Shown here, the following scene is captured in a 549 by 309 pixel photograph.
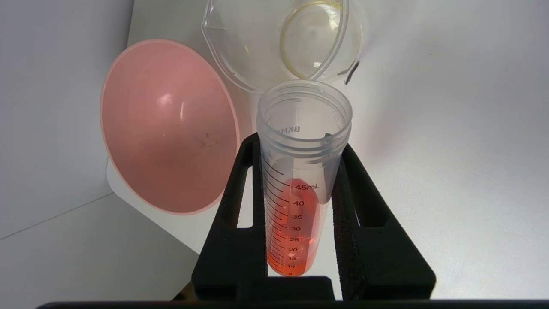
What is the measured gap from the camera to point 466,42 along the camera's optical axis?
202mm

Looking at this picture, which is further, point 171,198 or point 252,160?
point 171,198

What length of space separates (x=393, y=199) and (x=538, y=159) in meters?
0.106

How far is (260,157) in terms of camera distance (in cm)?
11.2

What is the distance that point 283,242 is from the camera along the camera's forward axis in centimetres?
12.8

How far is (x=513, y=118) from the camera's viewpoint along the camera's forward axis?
0.202 m

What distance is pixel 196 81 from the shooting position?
27.7 cm

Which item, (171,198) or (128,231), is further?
(128,231)

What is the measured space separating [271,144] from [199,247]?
30.4 centimetres

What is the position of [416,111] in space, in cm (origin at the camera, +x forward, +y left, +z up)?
(22.6, -11.9, 3.4)

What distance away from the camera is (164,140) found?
0.979 feet

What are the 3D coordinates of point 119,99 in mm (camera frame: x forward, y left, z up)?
(262, 145, 51)

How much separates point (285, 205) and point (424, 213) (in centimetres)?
18.7

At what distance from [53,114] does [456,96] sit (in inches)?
14.81

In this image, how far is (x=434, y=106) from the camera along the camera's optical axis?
0.220 meters

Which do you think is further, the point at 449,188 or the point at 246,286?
the point at 449,188

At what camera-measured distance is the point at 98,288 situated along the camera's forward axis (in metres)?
0.470
